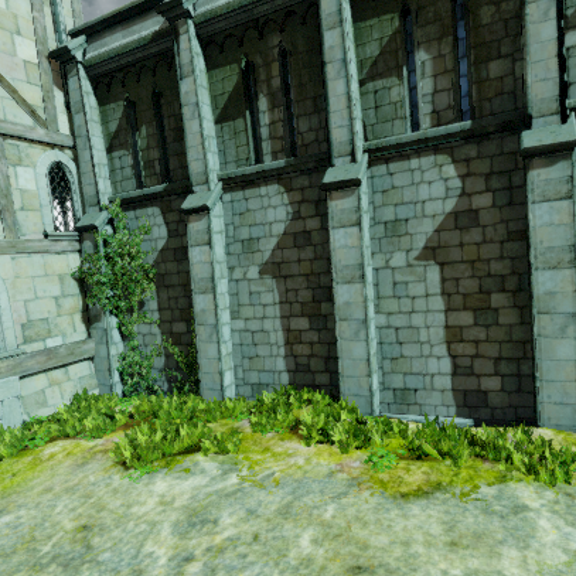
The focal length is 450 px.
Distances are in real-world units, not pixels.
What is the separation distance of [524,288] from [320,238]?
426cm

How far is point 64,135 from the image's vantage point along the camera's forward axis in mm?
12766

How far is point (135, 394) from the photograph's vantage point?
1268cm

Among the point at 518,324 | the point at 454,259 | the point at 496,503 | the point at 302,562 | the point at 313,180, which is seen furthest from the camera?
the point at 313,180

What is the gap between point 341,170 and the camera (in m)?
9.33

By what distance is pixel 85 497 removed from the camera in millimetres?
7388

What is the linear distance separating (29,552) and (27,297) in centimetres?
700

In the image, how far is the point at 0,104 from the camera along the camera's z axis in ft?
37.6

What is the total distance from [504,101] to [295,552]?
27.0 ft

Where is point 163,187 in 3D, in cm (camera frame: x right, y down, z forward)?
(-318, -256, 1202)

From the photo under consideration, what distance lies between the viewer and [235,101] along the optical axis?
1095cm

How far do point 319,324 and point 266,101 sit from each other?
524 centimetres

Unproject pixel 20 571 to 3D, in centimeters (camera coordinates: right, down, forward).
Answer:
(-340, 363, 580)

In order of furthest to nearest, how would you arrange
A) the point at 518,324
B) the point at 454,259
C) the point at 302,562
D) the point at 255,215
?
1. the point at 255,215
2. the point at 454,259
3. the point at 518,324
4. the point at 302,562

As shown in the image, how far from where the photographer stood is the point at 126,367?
12.7 meters

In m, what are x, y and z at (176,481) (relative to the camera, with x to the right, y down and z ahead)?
(-1.76, 3.10, 7.16)

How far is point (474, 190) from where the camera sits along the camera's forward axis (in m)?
8.56

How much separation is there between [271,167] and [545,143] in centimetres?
559

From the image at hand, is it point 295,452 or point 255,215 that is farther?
point 255,215

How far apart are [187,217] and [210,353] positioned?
130 inches

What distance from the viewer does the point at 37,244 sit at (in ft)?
39.0

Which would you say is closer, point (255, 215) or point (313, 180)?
point (313, 180)

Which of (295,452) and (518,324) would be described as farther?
(518,324)
